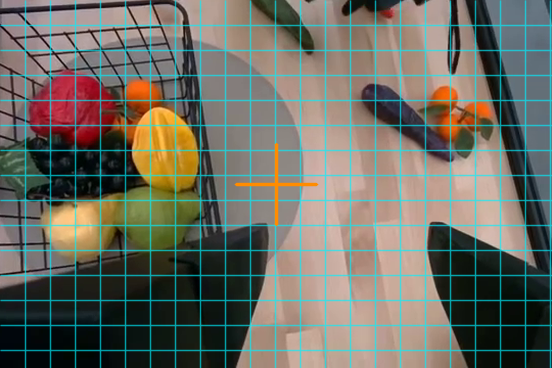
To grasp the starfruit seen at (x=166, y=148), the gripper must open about 7.5cm.
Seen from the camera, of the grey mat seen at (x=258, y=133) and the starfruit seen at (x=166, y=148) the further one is the grey mat.
